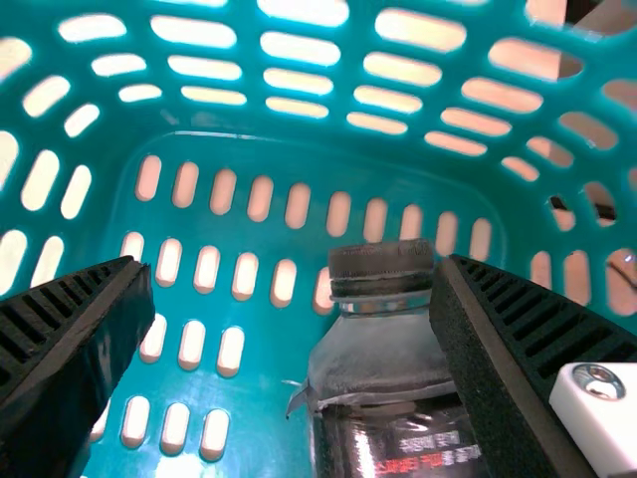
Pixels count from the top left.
How far away from the viewer does the spot at (292, 194) sit? No need to be exact.
188 mm.
Tell me which of the spot at (539, 47) and the spot at (37, 167) sits nearer to the lens.
The spot at (539, 47).
Which of these is closer to the viewer: the spot at (493, 224) or the spot at (592, 214)?
The spot at (592, 214).
How far back from the lens is the spot at (161, 334)? No need to be exact.
178 mm.
How far does the spot at (302, 106) lie from the point of view of this shot? No need to be exact.
161 mm.
How far would I have to move to get from the spot at (539, 47) to the spot at (493, 224) in a straight line? No need to be exact.
101 mm.
